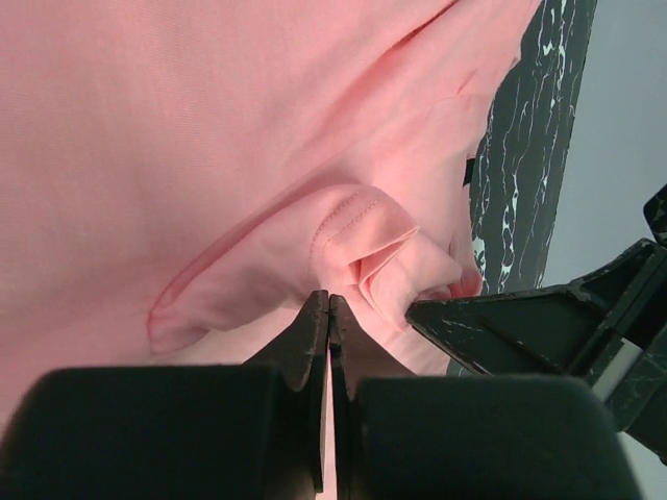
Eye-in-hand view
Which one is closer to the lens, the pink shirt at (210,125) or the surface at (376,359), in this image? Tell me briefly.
That would be the surface at (376,359).

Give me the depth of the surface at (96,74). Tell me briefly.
The surface at (96,74) sits about 9.4 centimetres away.

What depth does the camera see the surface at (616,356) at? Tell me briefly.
17.3 centimetres.

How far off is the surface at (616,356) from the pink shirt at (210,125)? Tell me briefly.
It's about 18.6 centimetres.

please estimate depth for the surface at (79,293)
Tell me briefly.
10.3 centimetres.

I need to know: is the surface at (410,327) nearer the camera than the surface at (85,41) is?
no

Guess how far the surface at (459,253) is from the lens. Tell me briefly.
The camera is 25.6 centimetres from the surface at (459,253).

